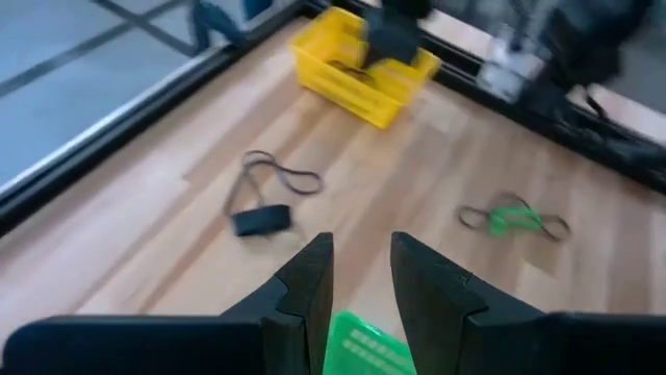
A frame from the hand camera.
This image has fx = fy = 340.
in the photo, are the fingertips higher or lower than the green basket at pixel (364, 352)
higher

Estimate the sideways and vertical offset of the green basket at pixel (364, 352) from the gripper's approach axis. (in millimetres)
right 12 mm and down 147 mm

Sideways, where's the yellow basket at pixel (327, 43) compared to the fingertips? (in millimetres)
left 22 mm

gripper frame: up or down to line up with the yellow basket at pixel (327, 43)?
up

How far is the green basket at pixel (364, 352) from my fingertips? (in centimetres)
about 17.9 cm

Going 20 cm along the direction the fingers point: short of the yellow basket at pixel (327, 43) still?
yes

